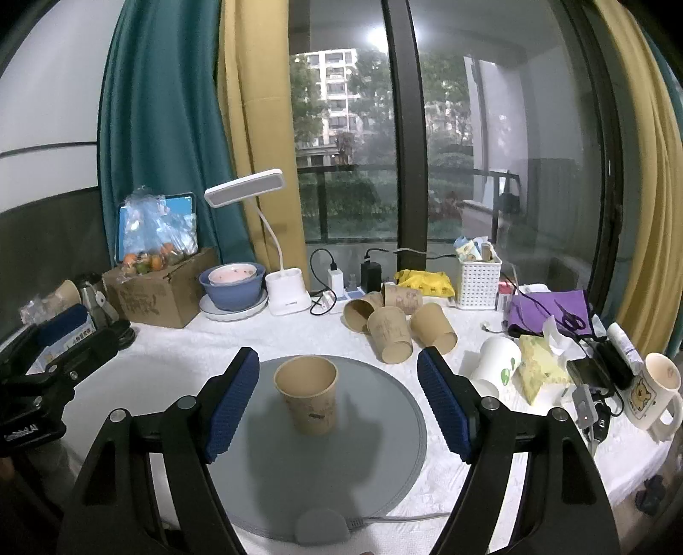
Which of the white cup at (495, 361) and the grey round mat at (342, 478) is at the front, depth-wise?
The grey round mat
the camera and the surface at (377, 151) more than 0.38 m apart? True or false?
True
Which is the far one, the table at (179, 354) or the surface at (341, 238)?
The surface at (341, 238)
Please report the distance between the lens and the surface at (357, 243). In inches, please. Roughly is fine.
Roughly 30 in
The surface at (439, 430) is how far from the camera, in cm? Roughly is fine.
Roughly 28 cm
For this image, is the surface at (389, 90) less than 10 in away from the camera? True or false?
False
